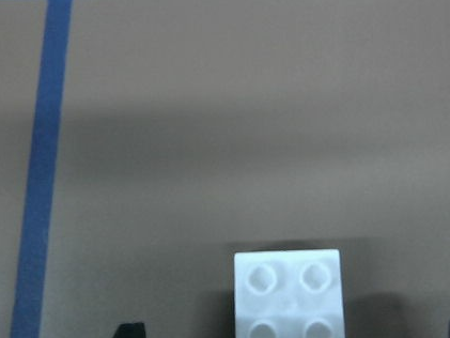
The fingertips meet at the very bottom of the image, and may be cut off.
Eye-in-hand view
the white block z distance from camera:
15cm
